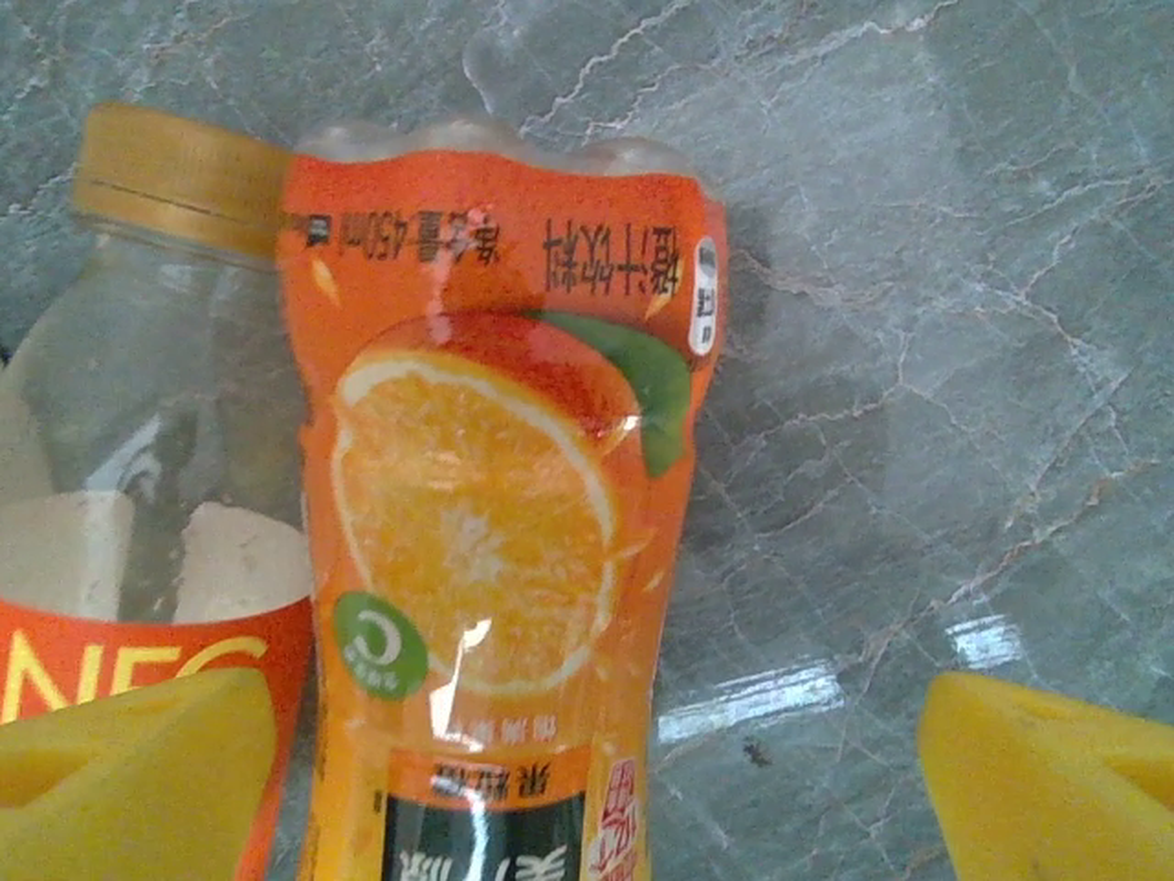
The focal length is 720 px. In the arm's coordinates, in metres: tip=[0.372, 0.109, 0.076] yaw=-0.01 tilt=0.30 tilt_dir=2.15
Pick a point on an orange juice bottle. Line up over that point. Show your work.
Orange juice bottle: at (487, 551)
Where the gripper would land: (601, 691)
Gap right in the picture ≈ -0.013 m
Gap up in the picture ≈ 0.021 m
Picture right, in the arm's axes = (cos(yaw), sin(yaw)) = (cos(-0.01), sin(-0.01)) = (1.000, -0.010)
Picture up, in the arm's axes = (-sin(yaw), cos(yaw)) = (0.010, 1.000)
Move = gap right × picture right + gap up × picture up = -0.013 × (1.000, -0.010) + 0.021 × (0.010, 1.000) = (-0.013, 0.021) m
Goal = tip + move = (0.372, 0.109) + (-0.013, 0.021) = (0.359, 0.130) m
Length of the move = √((-0.013)² + 0.021²) = 0.025 m
Lined up before the move (within 0.02 m)? 0.025 ≥ 0.02, so no
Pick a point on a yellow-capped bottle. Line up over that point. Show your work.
Yellow-capped bottle: at (166, 423)
Where the gripper would land: (601, 691)
Gap right in the picture ≈ -0.072 m
Gap up in the picture ≈ 0.032 m
Picture right, in the arm's axes = (cos(yaw), sin(yaw)) = (cos(-0.01), sin(-0.01)) = (1.000, -0.010)
Picture up, in the arm's axes = (-sin(yaw), cos(yaw)) = (0.010, 1.000)
Move = gap right × picture right + gap up × picture up = -0.072 × (1.000, -0.010) + 0.032 × (0.010, 1.000) = (-0.072, 0.033) m
Goal = tip + move = (0.372, 0.109) + (-0.072, 0.033) = (0.300, 0.142) m
Length of the move = √((-0.072)² + 0.033²) = 0.079 m
Lined up before the move (within 0.02 m)? 0.079 ≥ 0.02, so no
